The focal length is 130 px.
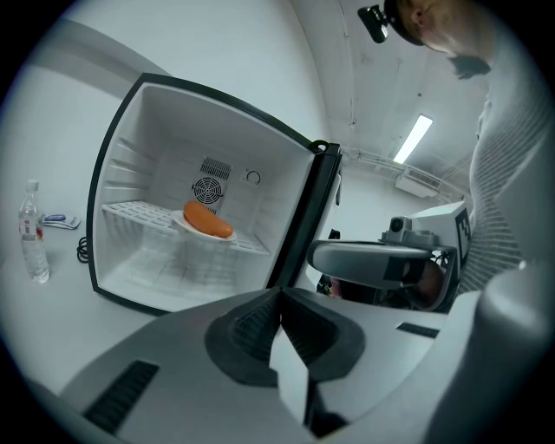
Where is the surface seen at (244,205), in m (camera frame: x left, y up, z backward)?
(0.115, 0.055, -0.428)

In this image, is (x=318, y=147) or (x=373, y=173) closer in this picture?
(x=318, y=147)

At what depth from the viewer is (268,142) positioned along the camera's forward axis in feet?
0.864

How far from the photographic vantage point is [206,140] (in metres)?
0.311

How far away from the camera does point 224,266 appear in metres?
0.423

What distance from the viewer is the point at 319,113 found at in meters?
1.792

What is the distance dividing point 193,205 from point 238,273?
0.263 metres

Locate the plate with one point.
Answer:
(184, 225)

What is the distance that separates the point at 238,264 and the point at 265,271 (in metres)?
0.185

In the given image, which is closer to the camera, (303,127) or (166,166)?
(166,166)

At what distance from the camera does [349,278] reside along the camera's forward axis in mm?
90

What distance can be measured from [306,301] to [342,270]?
3.7 centimetres

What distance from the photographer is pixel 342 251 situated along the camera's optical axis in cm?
9.3

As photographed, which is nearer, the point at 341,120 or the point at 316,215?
the point at 316,215

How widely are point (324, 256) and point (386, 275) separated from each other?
0.050 metres

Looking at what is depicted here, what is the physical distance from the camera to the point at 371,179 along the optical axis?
3.093 m

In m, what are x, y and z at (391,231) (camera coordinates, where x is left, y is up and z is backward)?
(-0.143, -0.011, -0.136)

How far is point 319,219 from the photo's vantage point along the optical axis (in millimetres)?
240
